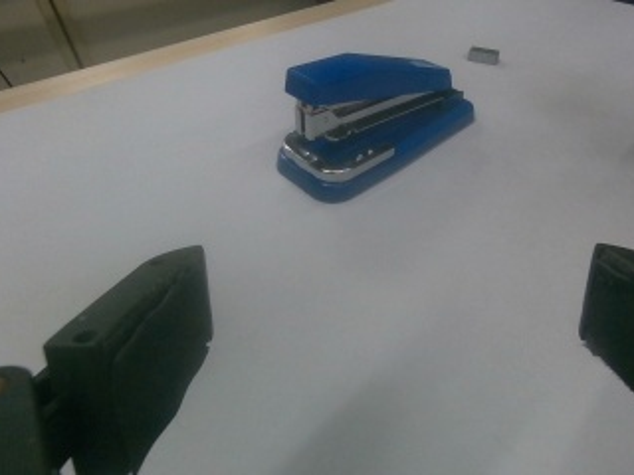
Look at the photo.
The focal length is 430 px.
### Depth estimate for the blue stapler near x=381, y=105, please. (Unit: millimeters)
247 millimeters

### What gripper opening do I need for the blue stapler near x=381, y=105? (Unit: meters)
0.068 meters

